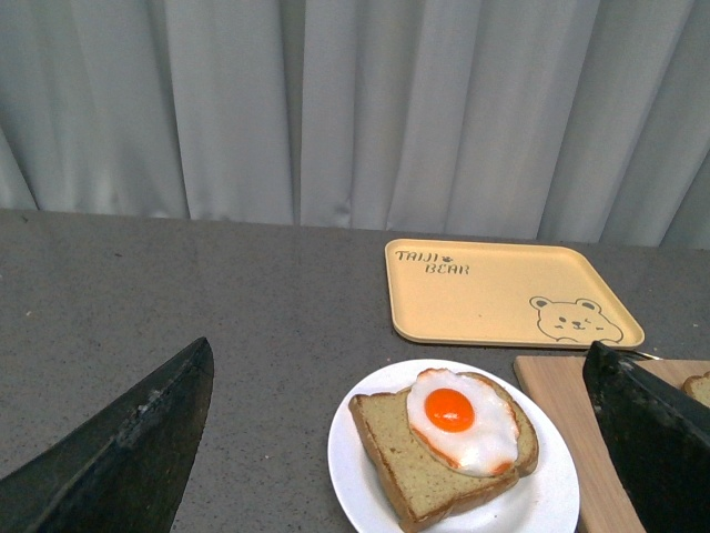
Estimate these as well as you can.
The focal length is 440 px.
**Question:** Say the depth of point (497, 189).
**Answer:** 0.704 metres

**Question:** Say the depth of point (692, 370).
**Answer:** 0.487 metres

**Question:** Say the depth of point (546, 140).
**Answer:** 0.654 metres

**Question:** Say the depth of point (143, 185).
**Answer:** 0.716 metres

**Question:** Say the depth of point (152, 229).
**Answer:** 0.704 metres

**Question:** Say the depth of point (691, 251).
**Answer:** 0.757 metres

